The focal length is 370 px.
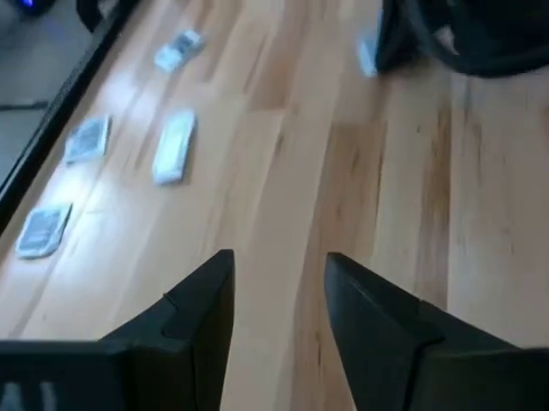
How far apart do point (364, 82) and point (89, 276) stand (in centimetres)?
28.4

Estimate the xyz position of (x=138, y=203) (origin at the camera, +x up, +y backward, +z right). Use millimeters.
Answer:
(2, -326, -122)

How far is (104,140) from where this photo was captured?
386 mm

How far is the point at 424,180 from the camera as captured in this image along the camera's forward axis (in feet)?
0.85

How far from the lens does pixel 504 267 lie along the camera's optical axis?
0.22 metres

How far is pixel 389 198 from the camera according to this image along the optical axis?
0.26 m

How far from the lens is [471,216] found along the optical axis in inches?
9.31

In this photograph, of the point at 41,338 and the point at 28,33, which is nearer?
the point at 41,338

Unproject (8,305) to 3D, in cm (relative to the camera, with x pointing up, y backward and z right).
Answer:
(-8.9, -31.1, -23.6)

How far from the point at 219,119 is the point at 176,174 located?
0.227 ft

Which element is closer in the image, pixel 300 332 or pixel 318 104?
pixel 300 332

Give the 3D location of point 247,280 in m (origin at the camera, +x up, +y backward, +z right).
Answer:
(-0.052, -0.259, -0.019)

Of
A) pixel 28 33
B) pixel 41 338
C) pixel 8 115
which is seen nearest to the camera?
pixel 41 338

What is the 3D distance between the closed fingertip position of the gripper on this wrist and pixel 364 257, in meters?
0.14

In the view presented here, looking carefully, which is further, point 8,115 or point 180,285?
point 8,115

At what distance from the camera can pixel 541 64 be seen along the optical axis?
0.20 metres

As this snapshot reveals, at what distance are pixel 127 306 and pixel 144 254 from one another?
4.3 cm

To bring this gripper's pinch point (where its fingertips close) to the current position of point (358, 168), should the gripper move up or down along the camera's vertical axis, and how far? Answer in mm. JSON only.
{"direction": "up", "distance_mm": 47}

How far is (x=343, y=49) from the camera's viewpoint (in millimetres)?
347

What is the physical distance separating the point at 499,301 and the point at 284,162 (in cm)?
17.2

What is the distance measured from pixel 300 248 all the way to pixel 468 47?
0.15 meters

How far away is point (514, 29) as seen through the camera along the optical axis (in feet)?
0.63

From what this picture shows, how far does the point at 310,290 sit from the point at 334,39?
246 millimetres

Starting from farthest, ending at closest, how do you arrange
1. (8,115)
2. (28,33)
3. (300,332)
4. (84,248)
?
(28,33), (8,115), (84,248), (300,332)

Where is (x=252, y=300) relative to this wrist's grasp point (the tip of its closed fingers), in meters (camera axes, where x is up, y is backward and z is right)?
(-0.045, -0.140, -0.019)

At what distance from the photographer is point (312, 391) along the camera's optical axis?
0.695ft

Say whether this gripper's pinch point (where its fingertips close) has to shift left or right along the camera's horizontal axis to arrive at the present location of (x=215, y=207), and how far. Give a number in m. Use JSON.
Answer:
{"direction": "left", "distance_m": 0.052}
